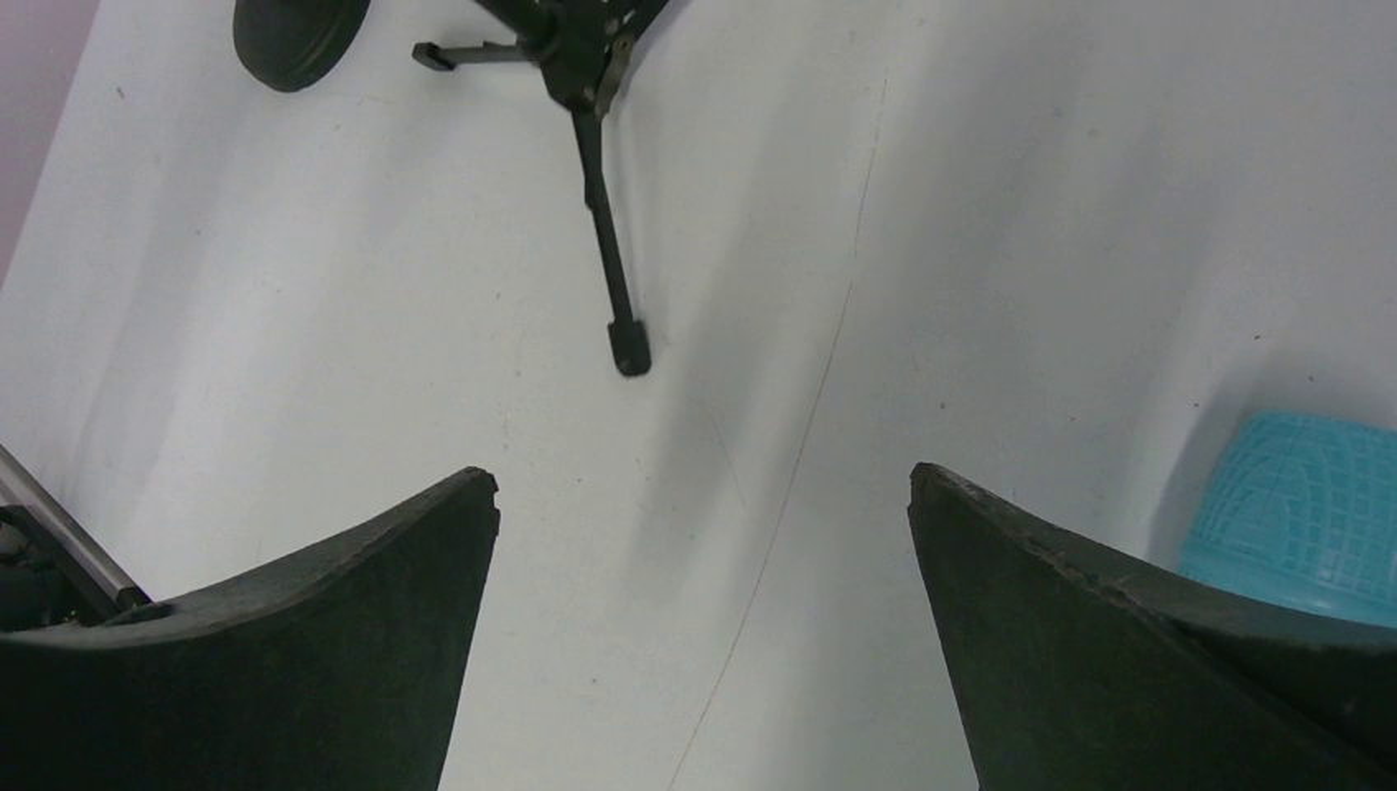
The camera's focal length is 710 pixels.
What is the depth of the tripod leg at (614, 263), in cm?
27.9
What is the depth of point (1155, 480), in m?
0.192
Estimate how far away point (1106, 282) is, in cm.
20.5
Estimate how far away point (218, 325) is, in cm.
41.3
